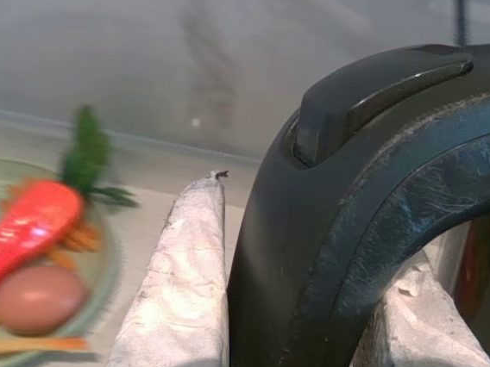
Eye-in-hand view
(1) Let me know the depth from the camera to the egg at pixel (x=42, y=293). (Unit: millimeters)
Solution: Estimated at 361 millimeters.
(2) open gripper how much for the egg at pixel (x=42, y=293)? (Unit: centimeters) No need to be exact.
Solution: Looks like 5 centimeters.
